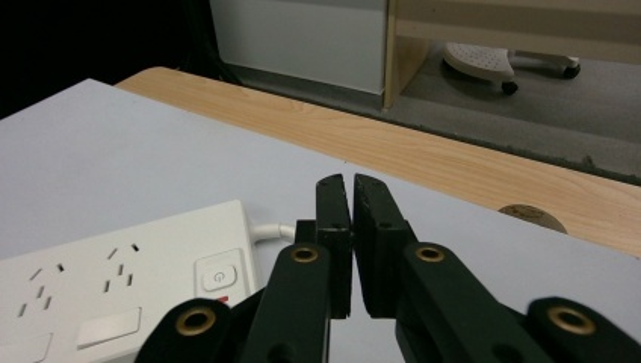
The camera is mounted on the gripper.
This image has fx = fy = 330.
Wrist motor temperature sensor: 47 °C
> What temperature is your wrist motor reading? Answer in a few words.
47 °C
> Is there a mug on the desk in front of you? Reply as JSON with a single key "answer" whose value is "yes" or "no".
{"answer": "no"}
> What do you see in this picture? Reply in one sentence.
A white power strip lies on a pale sheet covering a wooden desk, with my black gripper fingers in front and part of a wheeled chair base on the floor behind.
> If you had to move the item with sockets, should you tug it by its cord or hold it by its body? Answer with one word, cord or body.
Body
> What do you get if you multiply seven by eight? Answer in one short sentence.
Seven times eight is 56.
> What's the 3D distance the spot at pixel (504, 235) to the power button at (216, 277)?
They're about 0.186 meters apart.
